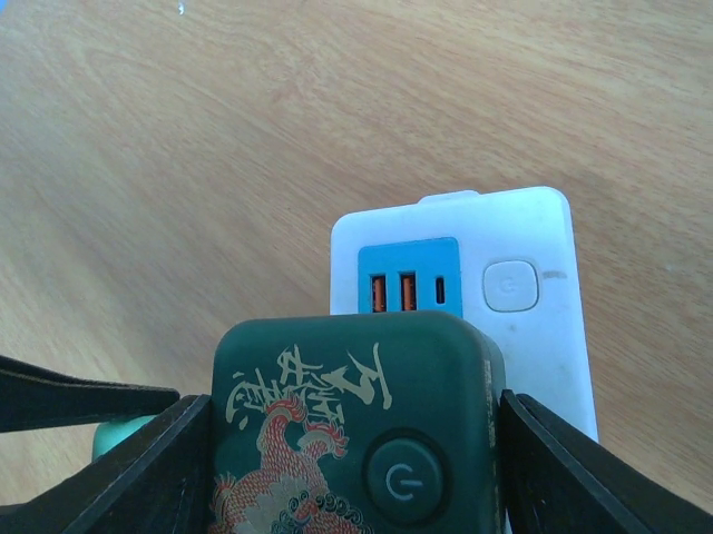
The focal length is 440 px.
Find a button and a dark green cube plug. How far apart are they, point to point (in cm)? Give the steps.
Button: at (404, 473), depth ≈ 7.2 cm
Dark green cube plug: at (354, 419), depth ≈ 7.7 cm
Offset across the image ≈ 1.1 cm
Depth offset = 7.7 - 7.2 = 0.5 cm
Straight-line distance = sqrt(offset across the image^2 + depth offset^2) = sqrt(1.1^2 + 0.5^2) = 1.2 cm
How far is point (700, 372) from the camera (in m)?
0.131
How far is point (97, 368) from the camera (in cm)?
22.4
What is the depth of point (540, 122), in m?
0.167
